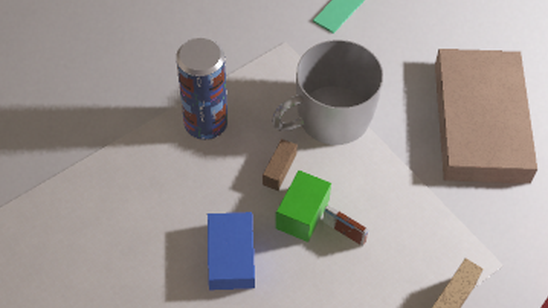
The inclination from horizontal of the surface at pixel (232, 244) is 0°.
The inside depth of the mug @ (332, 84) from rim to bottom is 8.1 cm.
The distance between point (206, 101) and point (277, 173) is 11.5 cm.
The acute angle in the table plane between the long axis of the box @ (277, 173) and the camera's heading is 22°.
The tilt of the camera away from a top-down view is 33°.
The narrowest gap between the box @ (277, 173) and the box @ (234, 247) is 5.0 cm.
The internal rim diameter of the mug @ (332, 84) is 9.7 cm.
